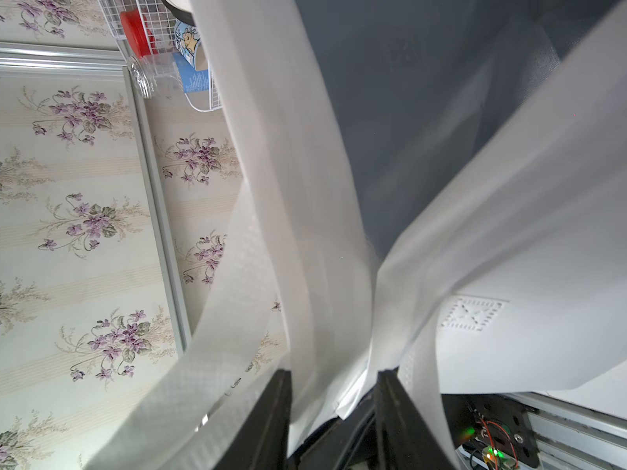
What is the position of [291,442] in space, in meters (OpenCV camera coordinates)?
(-0.008, 0.069, 0.095)

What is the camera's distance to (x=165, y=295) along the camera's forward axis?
57.5 centimetres

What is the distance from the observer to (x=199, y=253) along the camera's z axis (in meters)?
0.614

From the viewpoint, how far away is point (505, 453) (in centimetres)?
32.8

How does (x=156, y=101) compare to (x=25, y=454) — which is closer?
(x=25, y=454)

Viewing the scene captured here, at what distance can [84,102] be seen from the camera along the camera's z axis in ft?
1.948

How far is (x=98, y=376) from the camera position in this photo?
1.691ft

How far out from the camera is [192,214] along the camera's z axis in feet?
2.047

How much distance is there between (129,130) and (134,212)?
177 millimetres

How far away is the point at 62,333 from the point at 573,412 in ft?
2.533

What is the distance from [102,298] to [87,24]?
50.5 centimetres

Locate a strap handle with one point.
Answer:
(236, 326)

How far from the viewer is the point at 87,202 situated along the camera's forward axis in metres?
0.563

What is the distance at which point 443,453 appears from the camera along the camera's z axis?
0.198ft

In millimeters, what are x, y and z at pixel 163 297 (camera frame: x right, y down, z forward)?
(-312, 121, 573)

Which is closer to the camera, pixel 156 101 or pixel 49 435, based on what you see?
pixel 49 435

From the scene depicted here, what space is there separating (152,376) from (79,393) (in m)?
0.111
